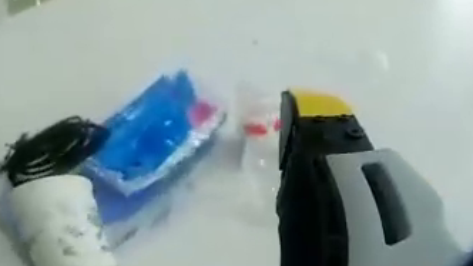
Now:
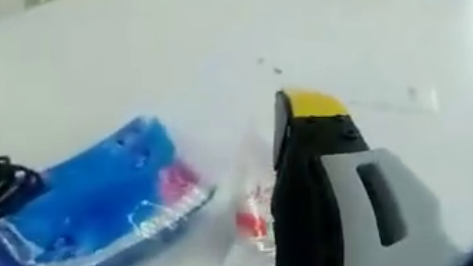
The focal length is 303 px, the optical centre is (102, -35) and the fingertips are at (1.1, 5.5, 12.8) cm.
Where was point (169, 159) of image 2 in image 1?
[192, 99]
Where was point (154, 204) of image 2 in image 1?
[187, 130]
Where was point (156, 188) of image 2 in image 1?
[186, 120]
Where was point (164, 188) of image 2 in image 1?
[191, 119]
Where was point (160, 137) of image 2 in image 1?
[184, 84]
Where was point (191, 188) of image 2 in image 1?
[210, 116]
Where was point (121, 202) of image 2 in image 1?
[165, 133]
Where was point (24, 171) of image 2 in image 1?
[90, 125]
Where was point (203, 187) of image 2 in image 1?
[217, 114]
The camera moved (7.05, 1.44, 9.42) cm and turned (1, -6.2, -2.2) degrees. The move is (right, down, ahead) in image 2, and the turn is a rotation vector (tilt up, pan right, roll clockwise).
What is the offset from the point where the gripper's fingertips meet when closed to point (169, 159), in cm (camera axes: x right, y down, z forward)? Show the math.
In image 1: (192, 99)
Lens distortion: noticeable, but triangulation still works here
With the camera's turn undone = (192, 99) rotated by (-1, 6.2, 2.2) degrees = (224, 115)
Shift in x = 224 − 169 = 55 px
Pixels from centre = 224 − 102 = 122 px
Depth = (focal length × move right − pixels from centre × move ahead) / shift = (303 × 7.05 − 122 × 9.42) / 55 = (2136.15 − 1149.24) / 55 = 986.91 / 55 = 17.9 cm
Right of the camera ≈ 4.8 cm
Down from the camera ≈ 13.9 cm
From the fingertips = (right, down, depth) − fingertips = (4.8, 13.9, 17.9) − (1.1, 5.5, 12.8) = (3.7, 8.4, 5.1) cm
Between the fingers? no
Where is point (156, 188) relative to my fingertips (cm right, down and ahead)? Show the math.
In image 1: (186, 120)
Lens distortion: noticeable, but triangulation still works here
With the camera's turn undone = (186, 120) rotated by (-1, 6.2, 2.2) degrees = (217, 136)
Shift in x = 217 − 156 = 61 px
Pixels from centre = 217 − 102 = 115 px
Depth = (focal length × move right − pixels from centre × move ahead) / shift = (303 × 7.05 − 115 × 9.42) / 61 = (2136.15 − 1083.3) / 61 = 1052.85 / 61 = 17.3 cm
Right of the camera ≈ 3.9 cm
Down from the camera ≈ 16.2 cm
From the fingertips = (right, down, depth) − fingertips = (3.9, 16.2, 17.3) − (1.1, 5.5, 12.8) = (2.8, 10.7, 4.5) cm
Between the fingers? no
